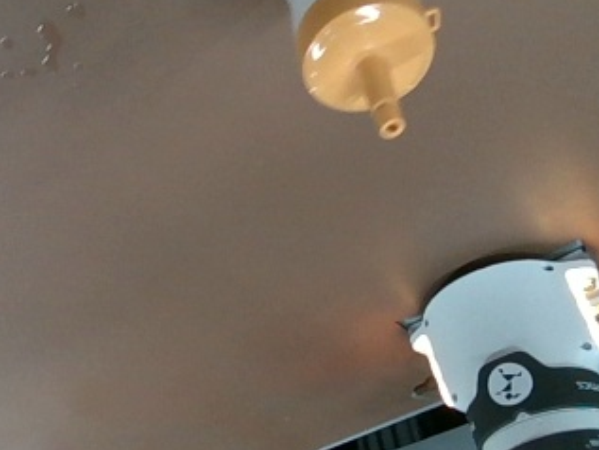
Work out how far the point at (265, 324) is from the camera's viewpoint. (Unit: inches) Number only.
28.8
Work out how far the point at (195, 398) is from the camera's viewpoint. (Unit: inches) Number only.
32.5
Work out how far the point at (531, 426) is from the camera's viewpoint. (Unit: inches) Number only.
23.8
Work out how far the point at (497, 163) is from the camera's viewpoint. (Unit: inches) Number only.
23.6
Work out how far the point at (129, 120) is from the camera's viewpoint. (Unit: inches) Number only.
19.9
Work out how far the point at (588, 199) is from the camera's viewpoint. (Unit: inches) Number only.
25.7
